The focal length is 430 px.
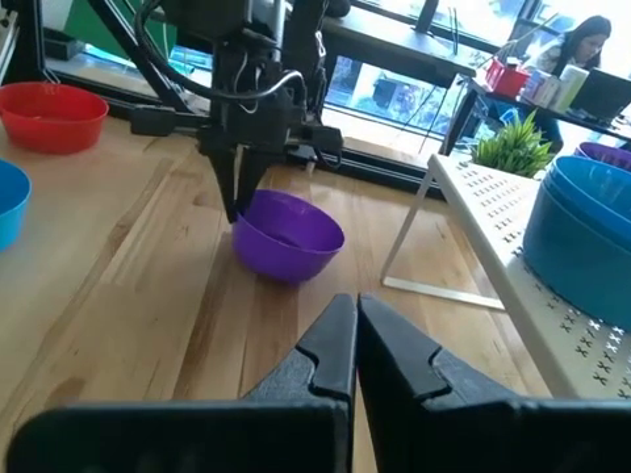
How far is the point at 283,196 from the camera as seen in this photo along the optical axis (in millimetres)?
460

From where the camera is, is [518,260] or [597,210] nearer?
[597,210]

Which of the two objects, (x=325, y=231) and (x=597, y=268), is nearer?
(x=597, y=268)

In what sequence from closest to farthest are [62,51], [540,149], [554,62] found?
[540,149] → [554,62] → [62,51]

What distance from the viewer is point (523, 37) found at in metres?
3.20

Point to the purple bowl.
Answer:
(288, 237)

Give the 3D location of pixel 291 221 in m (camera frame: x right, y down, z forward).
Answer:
(-0.026, -0.016, 0.468)

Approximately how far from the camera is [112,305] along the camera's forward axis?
345 millimetres

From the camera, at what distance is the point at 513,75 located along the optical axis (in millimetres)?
2214

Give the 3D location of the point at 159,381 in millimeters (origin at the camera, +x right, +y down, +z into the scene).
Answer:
(-110, 103, 300)

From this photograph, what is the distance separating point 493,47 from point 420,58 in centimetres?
270.1

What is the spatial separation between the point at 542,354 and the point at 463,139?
3.24 meters

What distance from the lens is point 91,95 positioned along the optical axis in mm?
561

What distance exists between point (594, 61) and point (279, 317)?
10.284ft

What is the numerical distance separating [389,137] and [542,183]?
308.2 centimetres

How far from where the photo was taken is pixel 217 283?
0.40 metres

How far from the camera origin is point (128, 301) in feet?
1.15

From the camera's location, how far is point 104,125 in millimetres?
595
